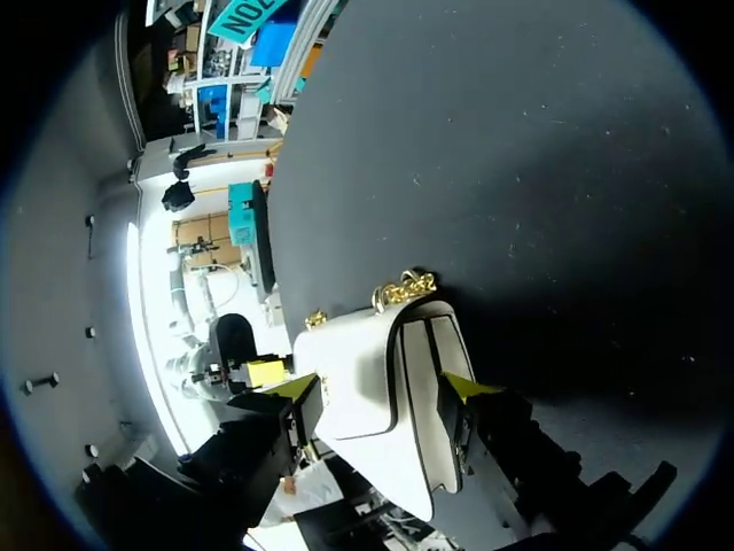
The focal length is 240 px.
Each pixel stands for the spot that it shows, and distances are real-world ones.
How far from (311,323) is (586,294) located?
0.816 feet

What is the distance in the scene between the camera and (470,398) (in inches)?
2.94

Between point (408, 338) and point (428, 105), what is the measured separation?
132 millimetres

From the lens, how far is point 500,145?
0.086m

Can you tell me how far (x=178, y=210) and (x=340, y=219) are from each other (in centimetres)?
312.1

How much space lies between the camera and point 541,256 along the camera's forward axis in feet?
0.273

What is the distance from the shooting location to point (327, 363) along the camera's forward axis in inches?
6.45

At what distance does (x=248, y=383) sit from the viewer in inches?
8.82

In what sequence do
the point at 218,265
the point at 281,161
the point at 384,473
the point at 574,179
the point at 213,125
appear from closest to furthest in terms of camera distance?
the point at 574,179, the point at 384,473, the point at 281,161, the point at 218,265, the point at 213,125

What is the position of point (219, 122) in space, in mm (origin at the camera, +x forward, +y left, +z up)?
(2075, 2036, 2078)

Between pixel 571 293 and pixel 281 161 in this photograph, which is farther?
pixel 281 161

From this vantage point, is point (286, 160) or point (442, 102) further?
point (286, 160)

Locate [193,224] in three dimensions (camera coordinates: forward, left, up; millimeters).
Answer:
(2471, 2476, 804)

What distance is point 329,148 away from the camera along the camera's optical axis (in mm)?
238

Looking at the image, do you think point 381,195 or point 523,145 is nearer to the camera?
point 523,145

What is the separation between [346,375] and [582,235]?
0.452ft

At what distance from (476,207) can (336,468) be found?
5.387 feet

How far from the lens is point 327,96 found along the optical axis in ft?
0.736

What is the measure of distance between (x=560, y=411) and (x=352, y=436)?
0.122 m

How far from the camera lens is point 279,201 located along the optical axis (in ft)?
1.679

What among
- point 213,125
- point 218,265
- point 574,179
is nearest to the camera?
point 574,179

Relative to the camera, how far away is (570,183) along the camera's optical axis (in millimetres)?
65

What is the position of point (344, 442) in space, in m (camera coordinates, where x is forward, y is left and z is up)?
(0.155, 0.026, -0.120)
